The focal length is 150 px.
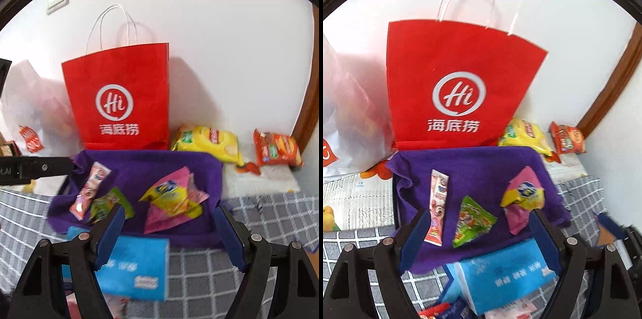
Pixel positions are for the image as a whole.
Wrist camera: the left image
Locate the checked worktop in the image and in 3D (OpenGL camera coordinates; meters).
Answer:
[277,221], at (0.244, -0.127, -0.223)

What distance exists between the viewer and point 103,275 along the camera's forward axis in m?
0.14

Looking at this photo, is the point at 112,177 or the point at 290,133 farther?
the point at 290,133

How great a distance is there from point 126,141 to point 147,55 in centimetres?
20.2

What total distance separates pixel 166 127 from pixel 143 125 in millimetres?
50

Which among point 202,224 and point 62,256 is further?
point 202,224

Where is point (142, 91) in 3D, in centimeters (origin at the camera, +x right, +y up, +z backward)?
(-3.4, 13.1, -26.7)

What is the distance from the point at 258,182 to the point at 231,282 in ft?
0.81

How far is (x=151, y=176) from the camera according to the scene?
334 mm

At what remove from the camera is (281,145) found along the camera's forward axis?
0.35 metres

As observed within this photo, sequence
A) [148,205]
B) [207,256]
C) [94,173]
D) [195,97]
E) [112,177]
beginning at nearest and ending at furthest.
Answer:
[207,256], [148,205], [94,173], [112,177], [195,97]

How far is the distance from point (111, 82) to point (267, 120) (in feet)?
1.50

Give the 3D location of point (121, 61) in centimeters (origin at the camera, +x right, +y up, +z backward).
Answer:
(-7.1, 17.9, -22.8)

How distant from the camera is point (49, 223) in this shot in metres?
0.21

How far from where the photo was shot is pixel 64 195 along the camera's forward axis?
265 millimetres

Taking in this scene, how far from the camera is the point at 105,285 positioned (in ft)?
0.42

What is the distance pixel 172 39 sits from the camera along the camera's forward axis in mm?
277

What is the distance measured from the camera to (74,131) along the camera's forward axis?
373 millimetres
